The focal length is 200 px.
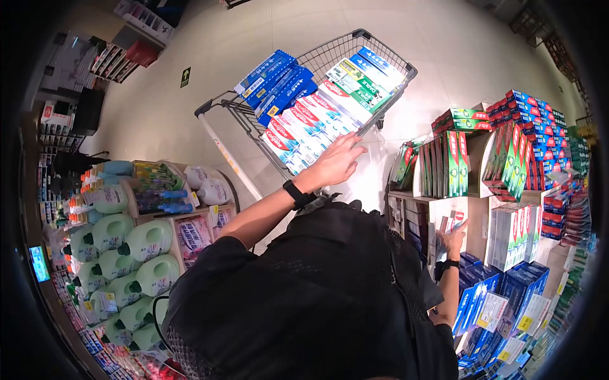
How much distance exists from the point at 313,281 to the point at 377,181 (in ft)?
4.584

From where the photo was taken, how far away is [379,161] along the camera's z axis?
1.459 meters

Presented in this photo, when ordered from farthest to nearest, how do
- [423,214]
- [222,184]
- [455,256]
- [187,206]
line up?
[222,184]
[187,206]
[423,214]
[455,256]

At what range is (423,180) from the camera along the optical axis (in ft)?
2.650

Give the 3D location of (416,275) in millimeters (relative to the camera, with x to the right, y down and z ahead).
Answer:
(196, 156, 282)

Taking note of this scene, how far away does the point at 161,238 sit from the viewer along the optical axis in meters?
0.776

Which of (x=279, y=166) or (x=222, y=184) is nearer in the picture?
(x=279, y=166)

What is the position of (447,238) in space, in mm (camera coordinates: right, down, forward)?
(496, 175, 538)

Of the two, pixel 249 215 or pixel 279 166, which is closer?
pixel 249 215

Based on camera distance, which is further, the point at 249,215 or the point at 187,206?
the point at 187,206

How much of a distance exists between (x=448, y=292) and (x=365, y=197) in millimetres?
1162

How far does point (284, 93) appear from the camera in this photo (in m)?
0.573

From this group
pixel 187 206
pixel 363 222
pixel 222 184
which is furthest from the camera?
pixel 222 184

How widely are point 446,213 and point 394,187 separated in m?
0.686

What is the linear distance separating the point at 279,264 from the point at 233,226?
20.0cm

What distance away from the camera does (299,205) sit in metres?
0.448

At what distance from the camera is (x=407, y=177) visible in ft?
3.652

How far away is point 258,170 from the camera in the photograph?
161.6 cm

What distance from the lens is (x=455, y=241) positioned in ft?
1.675

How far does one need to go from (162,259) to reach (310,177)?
928mm

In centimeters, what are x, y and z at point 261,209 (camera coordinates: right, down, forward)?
(-9.4, 4.3, 39.5)

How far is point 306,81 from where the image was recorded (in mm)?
570

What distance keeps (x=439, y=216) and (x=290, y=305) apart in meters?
0.719
